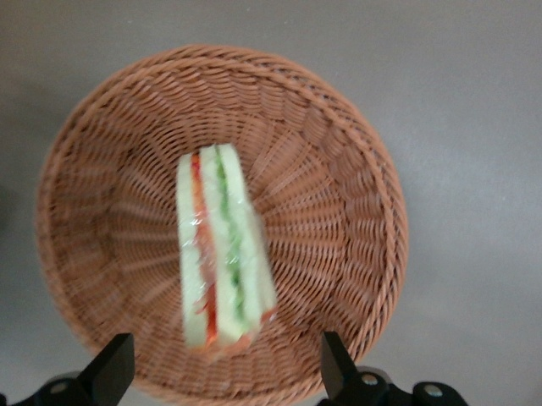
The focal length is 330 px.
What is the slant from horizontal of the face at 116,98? 64°
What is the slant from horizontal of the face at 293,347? 60°
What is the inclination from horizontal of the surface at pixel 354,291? 66°
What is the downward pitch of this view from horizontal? 80°
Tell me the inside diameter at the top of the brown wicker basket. 267 millimeters
